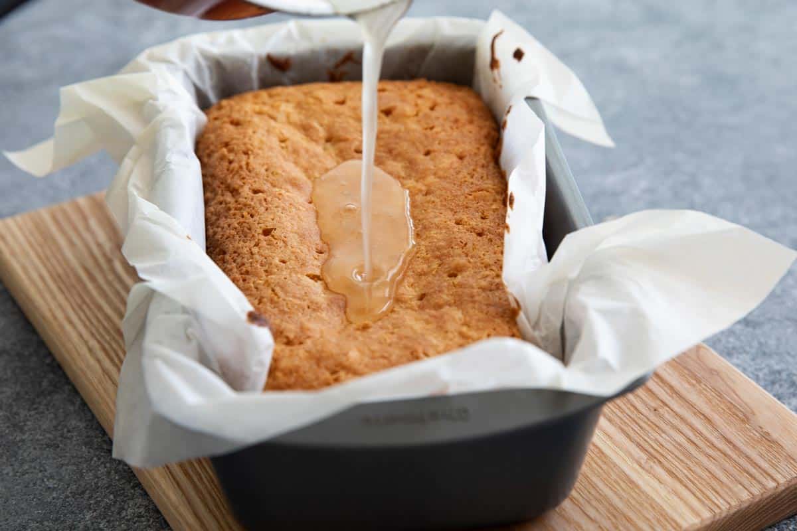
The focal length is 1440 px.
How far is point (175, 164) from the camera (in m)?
0.52
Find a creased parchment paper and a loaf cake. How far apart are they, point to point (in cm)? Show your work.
Creased parchment paper: pixel (230, 358), depth ≈ 45.4 cm
Loaf cake: pixel (291, 244), depth ≈ 50.9 cm
Gap across the image ≈ 3.9 cm
Depth gap = 50.9 − 45.4 = 5.5 cm
Straight-line distance = √(gap across the image² + depth gap²) = √(3.9² + 5.5²) = 6.7 cm
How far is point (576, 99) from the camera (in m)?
0.58
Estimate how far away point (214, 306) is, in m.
0.45
